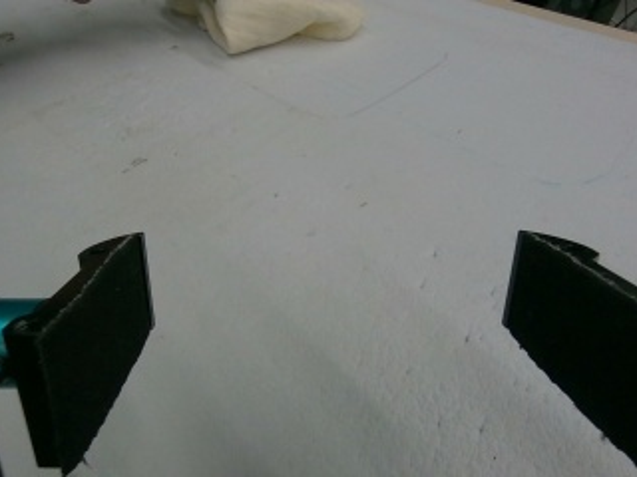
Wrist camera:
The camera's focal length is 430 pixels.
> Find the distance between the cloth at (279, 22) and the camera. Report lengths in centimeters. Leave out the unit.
32.3
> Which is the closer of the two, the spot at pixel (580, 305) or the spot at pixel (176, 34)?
spot at pixel (580, 305)
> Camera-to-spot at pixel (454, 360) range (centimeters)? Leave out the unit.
16.2
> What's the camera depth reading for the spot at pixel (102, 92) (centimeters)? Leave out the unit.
28.4
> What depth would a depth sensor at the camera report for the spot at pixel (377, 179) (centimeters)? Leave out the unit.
22.9
